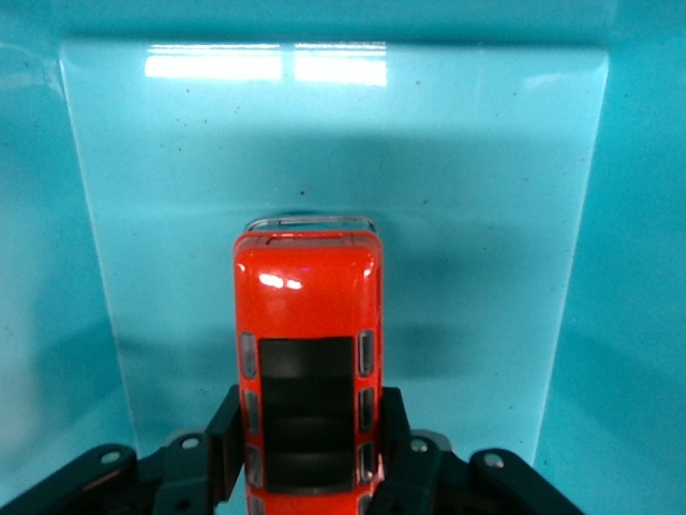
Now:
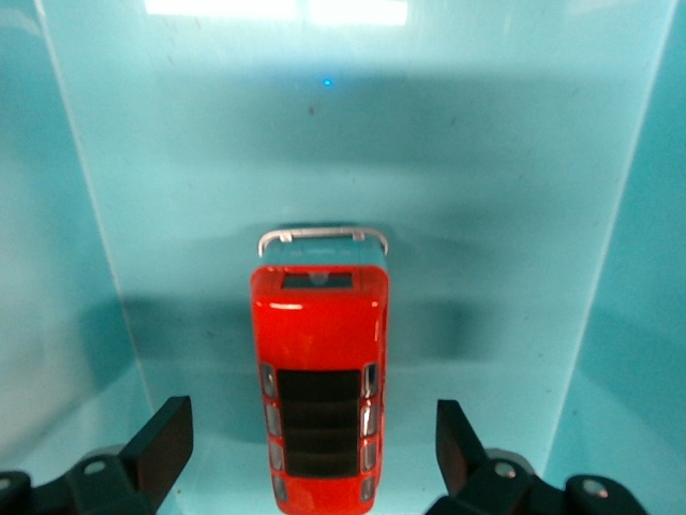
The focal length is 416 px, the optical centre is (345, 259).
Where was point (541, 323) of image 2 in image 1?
[510, 357]
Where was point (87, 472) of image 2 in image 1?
on the gripper
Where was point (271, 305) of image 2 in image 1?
moved
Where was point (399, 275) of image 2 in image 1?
hidden
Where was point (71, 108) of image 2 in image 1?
[81, 158]
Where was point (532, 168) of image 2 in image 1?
[495, 217]
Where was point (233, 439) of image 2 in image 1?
hidden
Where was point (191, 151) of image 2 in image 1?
[189, 197]
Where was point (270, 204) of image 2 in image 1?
hidden
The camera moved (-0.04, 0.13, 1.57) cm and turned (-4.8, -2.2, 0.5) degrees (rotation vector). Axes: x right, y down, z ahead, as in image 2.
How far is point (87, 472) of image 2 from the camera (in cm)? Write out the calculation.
Match in image 1: it moves with the camera, so can't triangulate
Depth ~ 10.2 cm
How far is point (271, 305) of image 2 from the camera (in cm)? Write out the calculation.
Match in image 1: it moved, so can't triangulate
Depth ~ 13.1 cm
